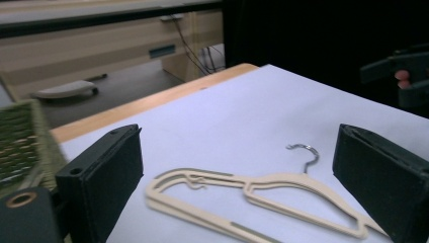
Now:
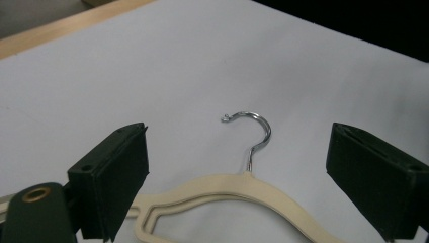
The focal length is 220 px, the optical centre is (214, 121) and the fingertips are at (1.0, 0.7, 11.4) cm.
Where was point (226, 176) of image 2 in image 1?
[291, 174]
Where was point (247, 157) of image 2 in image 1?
[303, 167]
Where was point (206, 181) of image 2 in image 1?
[280, 175]
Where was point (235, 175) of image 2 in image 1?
[297, 174]
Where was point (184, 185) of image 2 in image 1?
[268, 175]
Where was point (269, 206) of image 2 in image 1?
[318, 192]
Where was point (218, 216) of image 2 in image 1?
[287, 194]
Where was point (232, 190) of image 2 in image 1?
[295, 181]
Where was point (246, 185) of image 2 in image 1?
[304, 180]
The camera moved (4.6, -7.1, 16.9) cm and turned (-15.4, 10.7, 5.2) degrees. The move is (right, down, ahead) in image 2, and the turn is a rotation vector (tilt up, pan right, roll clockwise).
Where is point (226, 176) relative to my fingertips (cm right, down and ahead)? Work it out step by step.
Match in image 1: (291, 174)
Lens distortion: small
With the camera's turn undone = (291, 174) rotated by (15.4, -10.7, -5.2) degrees = (247, 108)
Parallax in y = 108 - 176 = -68 px
Pixels from centre = 108 - 121 = -13 px
Depth = (focal length * move down - pixels from centre * move ahead) / parallax = (220 * (-7.1) - (-13) * 16.9) / (-68) = (-1562 - (-219.7)) / (-68) = -1342.3 / (-68) = 19.7 cm
Right of the camera = (x - centre x) * depth / focal length = (226 - 214) * 19.7 / 220 = 1.1 cm
Down from the camera = (y - centre y) * depth / focal length = (176 - 121) * 19.7 / 220 = 4.9 cm
From the fingertips = (right, down, depth) - fingertips = (1.1, 4.9, 19.7) - (1.0, 0.7, 11.4) = (0.1, 4.2, 8.3) cm
Is that point where the fingertips would close? no
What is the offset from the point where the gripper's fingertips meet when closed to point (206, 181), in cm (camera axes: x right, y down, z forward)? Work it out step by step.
Match in image 1: (280, 175)
Lens distortion: small
With the camera's turn undone = (280, 175) rotated by (15.4, -10.7, -5.2) degrees = (238, 110)
Parallax in y = 110 - 181 = -71 px
Pixels from centre = 110 - 121 = -11 px
Depth = (focal length * move down - pixels from centre * move ahead) / parallax = (220 * (-7.1) - (-11) * 16.9) / (-71) = (-1562 - (-185.9)) / (-71) = -1376.1 / (-71) = 19.4 cm
Right of the camera = (x - centre x) * depth / focal length = (206 - 214) * 19.4 / 220 = -0.7 cm
Down from the camera = (y - centre y) * depth / focal length = (181 - 121) * 19.4 / 220 = 5.3 cm
From the fingertips = (right, down, depth) - fingertips = (-0.7, 5.3, 19.4) - (1.0, 0.7, 11.4) = (-1.7, 4.6, 8.0) cm
Is that point where the fingertips would close? no
